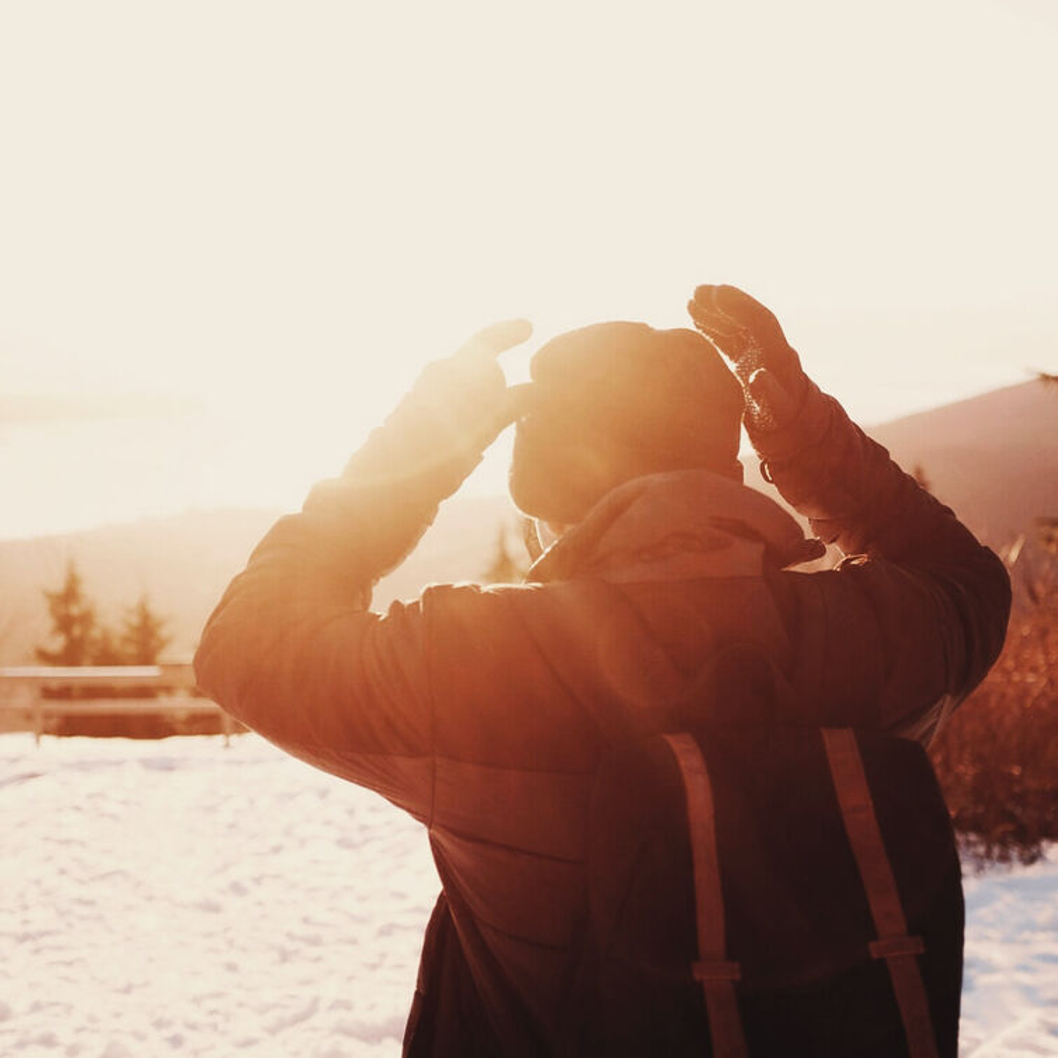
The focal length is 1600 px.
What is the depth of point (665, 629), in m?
1.401
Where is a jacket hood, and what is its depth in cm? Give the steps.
Position in the image: (678, 532)
Edges: (535, 563), (818, 540)
Span in the image = √((818 − 535)² + (563 − 540)²) = 284 px
Physical span ≈ 25.7 cm
Depth = focal length × physical span / span in the image = 1600 × 25.7 / 284 = 144.8 cm
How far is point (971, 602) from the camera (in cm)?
156.9
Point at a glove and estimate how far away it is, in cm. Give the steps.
Position in the image: (446, 417)
Edges: (383, 483), (531, 326)
Span in the image = √((531 − 383)² + (483 − 326)²) = 216 px
Physical span ≈ 20.4 cm
Depth = focal length × physical span / span in the image = 1600 × 20.4 / 216 = 151.1 cm
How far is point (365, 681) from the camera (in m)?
1.378
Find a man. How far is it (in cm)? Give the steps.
Position in the image: (588, 618)
Edges: (341, 775), (869, 444)
Span in the image = √((869 − 341)² + (775 − 444)²) = 623 px
Physical span ≈ 56.7 cm
Depth = focal length × physical span / span in the image = 1600 × 56.7 / 623 = 145.6 cm
